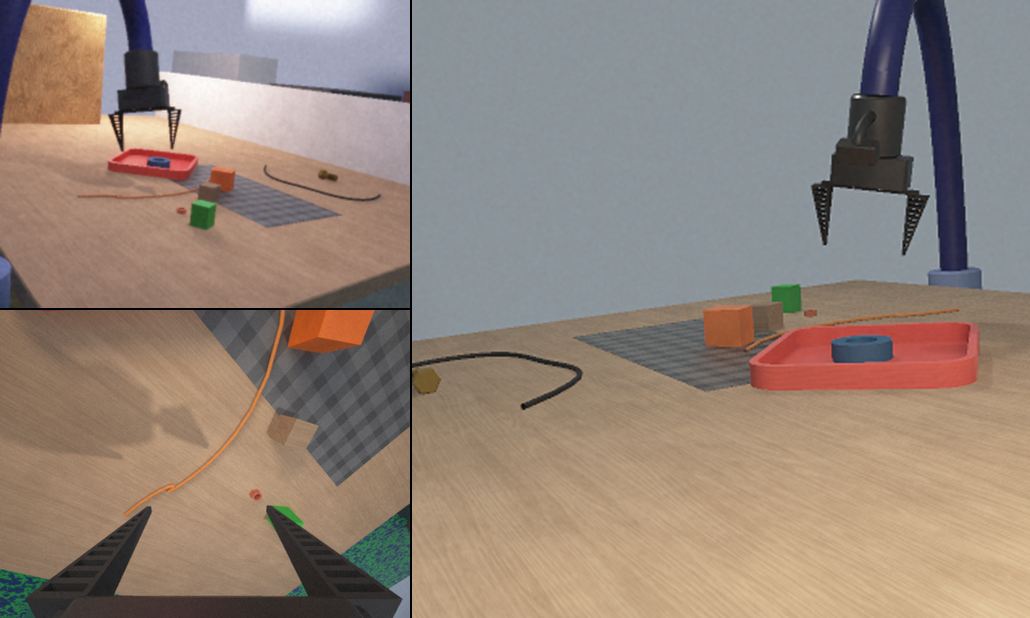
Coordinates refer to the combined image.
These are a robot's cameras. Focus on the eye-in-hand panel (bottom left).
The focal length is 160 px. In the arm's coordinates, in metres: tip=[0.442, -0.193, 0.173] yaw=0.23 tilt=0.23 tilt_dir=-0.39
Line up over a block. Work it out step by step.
Block: pixel (293, 432)
Going straight down, the gripper lands at: (195, 463)
Offset right in the picture ≈ 0.116 m
Offset up in the picture ≈ 0.044 m
Picture right, in the arm's axes = (cos(yaw), sin(yaw)) = (cos(0.23), sin(0.23)) = (0.974, 0.228)
Picture up, in the arm's axes = (-sin(yaw), cos(yaw)) = (-0.228, 0.974)
Move = offset right × picture right + offset up × picture up = 0.116 × (0.974, 0.228) + 0.044 × (-0.228, 0.974) = (0.103, 0.069) m
Goal = tip + move = (0.442, -0.193) + (0.103, 0.069) = (0.545, -0.124) m
Length of the move = √(0.103² + 0.069²) = 0.124 m
Already lined up (within 0.02 m)? 0.124 ≥ 0.02, so no
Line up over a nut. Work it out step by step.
Nut: pixel (257, 496)
Going straight down, the gripper lands at: (195, 463)
Offset right in the picture ≈ 0.100 m
Offset up in the picture ≈ -0.071 m
Picture right, in the arm's axes = (cos(yaw), sin(yaw)) = (cos(0.23), sin(0.23)) = (0.974, 0.228)
Picture up, in the arm's axes = (-sin(yaw), cos(yaw)) = (-0.228, 0.974)
Move = offset right × picture right + offset up × picture up = 0.100 × (0.974, 0.228) + (-0.071) × (-0.228, 0.974) = (0.114, -0.046) m
Goal = tip + move = (0.442, -0.193) + (0.114, -0.046) = (0.556, -0.239) m
Length of the move = √(0.114² + (-0.046)²) = 0.123 m
Already lined up (within 0.02 m)? 0.123 ≥ 0.02, so no
